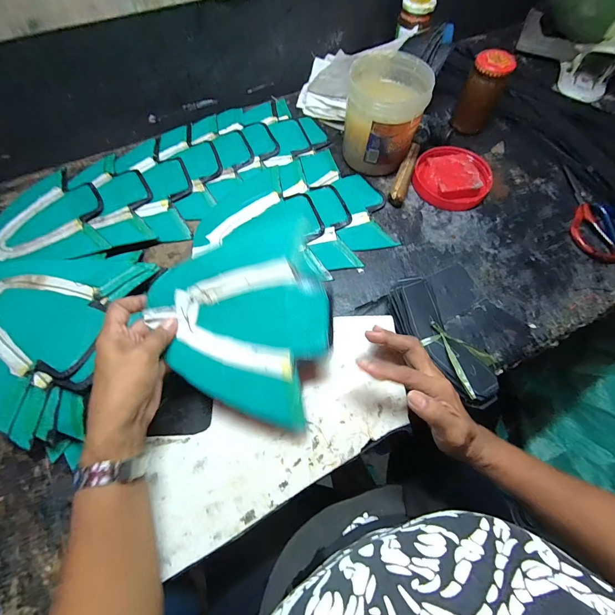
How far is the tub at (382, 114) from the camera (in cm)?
48.6
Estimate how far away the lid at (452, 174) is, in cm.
50.7
